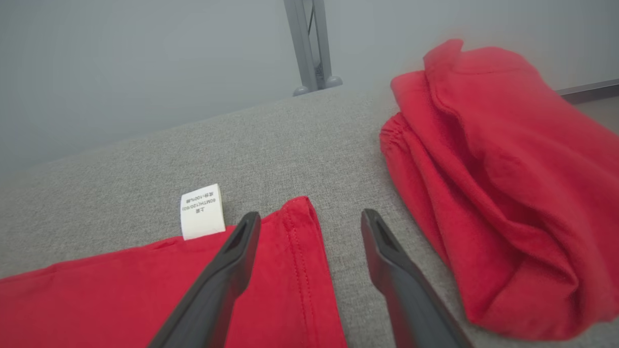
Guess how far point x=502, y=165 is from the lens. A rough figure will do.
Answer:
4in
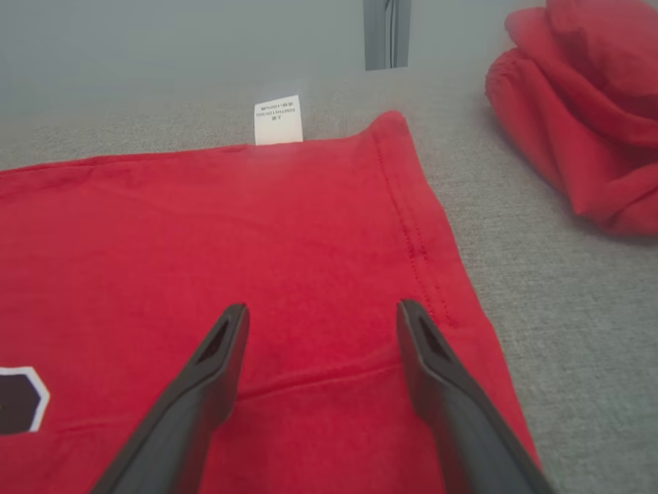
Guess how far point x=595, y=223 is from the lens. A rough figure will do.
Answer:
6in
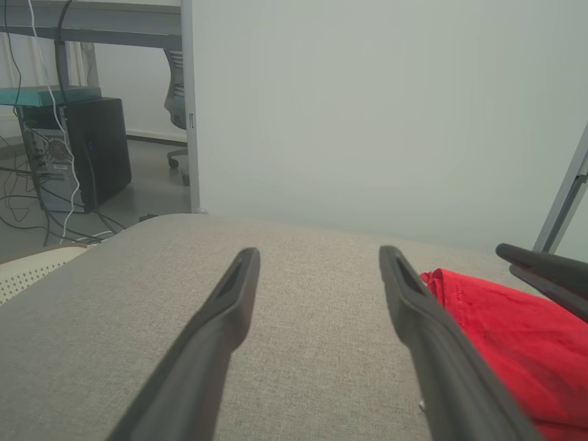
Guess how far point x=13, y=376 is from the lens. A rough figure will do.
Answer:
10in
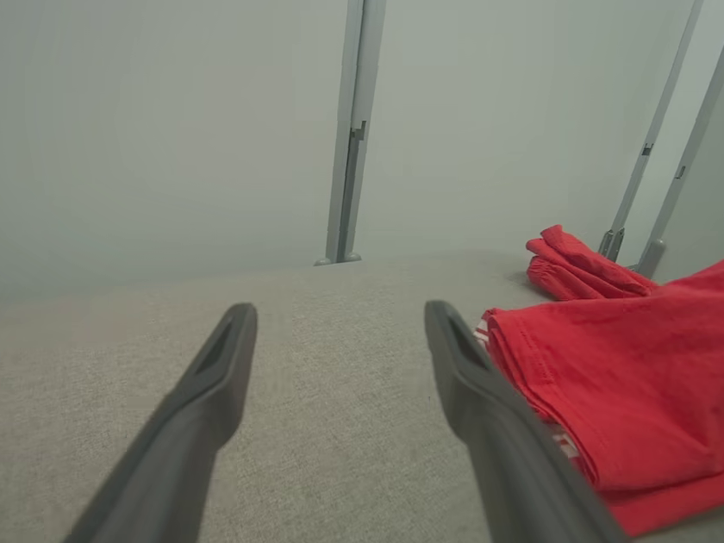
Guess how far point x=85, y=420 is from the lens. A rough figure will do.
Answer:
9in
